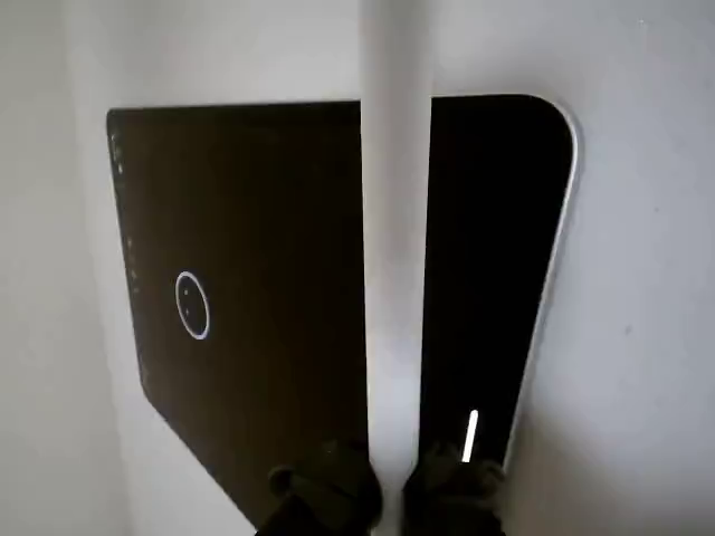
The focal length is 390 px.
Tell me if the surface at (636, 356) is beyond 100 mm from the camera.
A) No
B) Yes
A

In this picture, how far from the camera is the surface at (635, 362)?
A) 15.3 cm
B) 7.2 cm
B

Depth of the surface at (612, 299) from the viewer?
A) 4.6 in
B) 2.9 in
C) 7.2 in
B

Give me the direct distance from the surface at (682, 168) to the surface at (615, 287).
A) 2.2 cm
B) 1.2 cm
A

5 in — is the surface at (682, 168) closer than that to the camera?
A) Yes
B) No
A

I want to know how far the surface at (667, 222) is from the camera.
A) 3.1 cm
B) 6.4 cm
B

